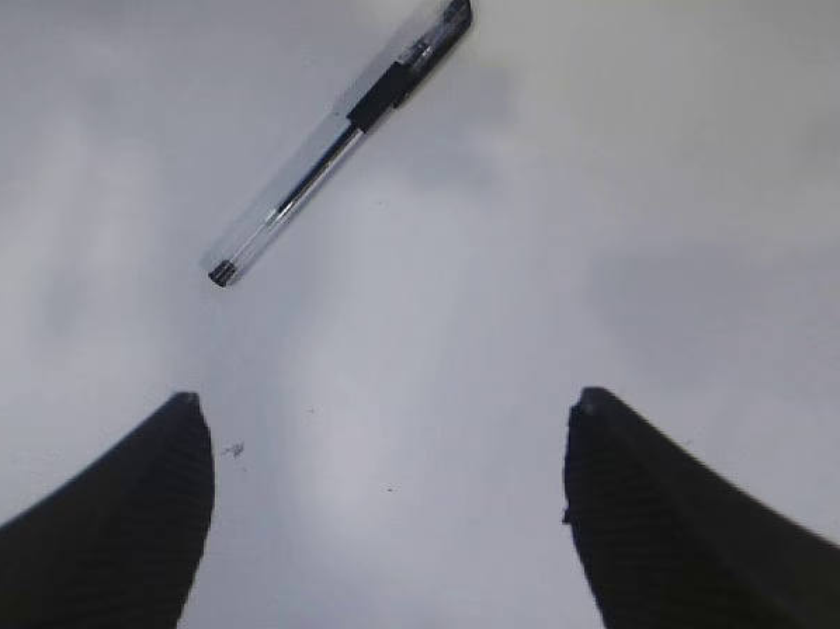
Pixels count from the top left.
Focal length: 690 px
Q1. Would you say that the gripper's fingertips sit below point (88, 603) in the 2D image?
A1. No.

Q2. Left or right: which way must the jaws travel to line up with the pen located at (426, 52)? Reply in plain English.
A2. Relative to the gripper, the pen located at (426, 52) is on the right.

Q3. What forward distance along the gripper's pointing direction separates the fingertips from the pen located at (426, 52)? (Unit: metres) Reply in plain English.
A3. The pen located at (426, 52) lies ahead of the gripper tips, along the gripper axis, by 0.181 metres.

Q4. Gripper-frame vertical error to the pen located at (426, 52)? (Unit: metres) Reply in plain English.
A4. In the tool frame, the vertical correction needed to align with the pen located at (426, 52) is 0.037 metres up.

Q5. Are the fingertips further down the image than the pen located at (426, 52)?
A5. Yes.

